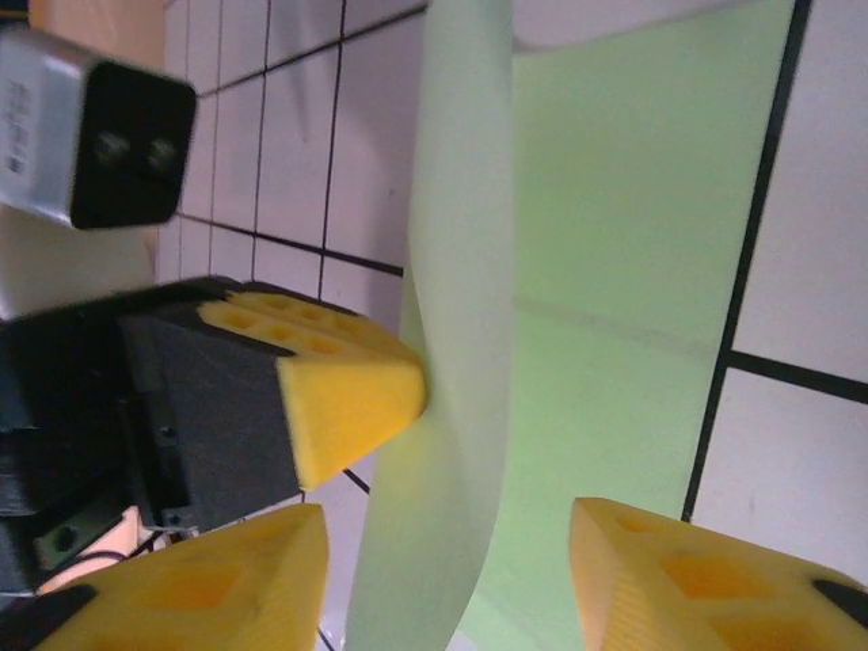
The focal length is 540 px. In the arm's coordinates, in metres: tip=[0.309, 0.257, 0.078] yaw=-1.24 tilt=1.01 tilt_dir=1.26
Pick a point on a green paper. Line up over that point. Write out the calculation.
Green paper: pixel (640, 128)
Where the gripper would land: (651, 475)
Gap right in the image ≈ 0.004 m
Gap up in the image ≈ 0.086 m
Image right, in the arm's axes = (cos(yaw), sin(yaw)) = (cos(-1.24), sin(-1.24)) = (0.325, -0.946)
Image up, in the arm's axes = (-sin(yaw), cos(yaw)) = (0.946, 0.325)
Move = gap right × image right + gap up × image up = 0.004 × (0.325, -0.946) + 0.086 × (0.946, 0.325) = (0.083, 0.024) m
Target = tip + move = (0.309, 0.257) + (0.083, 0.024) = (0.392, 0.281) m
Distance to move = √(0.083² + 0.024²) = 0.086 m
Lined up already (within 0.02 m)? 0.086 ≥ 0.02, so no
